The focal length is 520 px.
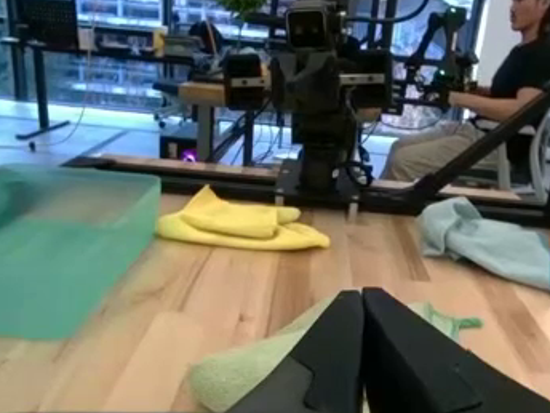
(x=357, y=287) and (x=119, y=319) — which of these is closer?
(x=119, y=319)

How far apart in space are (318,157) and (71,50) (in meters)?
2.99

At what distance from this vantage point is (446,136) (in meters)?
1.72

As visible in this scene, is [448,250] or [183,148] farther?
[183,148]

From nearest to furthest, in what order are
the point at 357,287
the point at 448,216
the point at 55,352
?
1. the point at 55,352
2. the point at 357,287
3. the point at 448,216

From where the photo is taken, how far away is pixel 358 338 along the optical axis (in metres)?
0.08

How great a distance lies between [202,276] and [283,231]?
125 millimetres

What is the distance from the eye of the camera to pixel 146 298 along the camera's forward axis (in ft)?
1.50

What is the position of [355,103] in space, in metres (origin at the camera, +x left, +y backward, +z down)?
(-0.092, -0.587, -0.117)

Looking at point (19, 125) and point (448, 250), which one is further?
point (19, 125)

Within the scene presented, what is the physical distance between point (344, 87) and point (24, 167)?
0.37m

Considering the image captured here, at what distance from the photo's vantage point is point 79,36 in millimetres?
3270

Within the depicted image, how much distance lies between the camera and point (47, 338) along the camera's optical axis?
392 mm

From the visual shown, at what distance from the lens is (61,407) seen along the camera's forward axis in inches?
12.80

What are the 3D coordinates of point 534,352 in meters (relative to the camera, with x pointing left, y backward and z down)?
(-0.220, -0.420, 0.124)

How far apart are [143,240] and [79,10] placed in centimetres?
321.0

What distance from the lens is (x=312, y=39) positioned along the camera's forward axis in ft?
1.91

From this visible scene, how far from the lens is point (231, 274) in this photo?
1.674 feet

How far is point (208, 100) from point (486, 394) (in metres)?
1.55

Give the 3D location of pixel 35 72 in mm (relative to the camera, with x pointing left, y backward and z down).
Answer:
(1520, -3423, -849)

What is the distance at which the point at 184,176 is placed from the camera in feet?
2.56

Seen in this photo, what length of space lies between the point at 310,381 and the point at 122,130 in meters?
3.57

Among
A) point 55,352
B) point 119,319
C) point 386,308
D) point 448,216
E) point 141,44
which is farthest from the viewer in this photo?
point 141,44
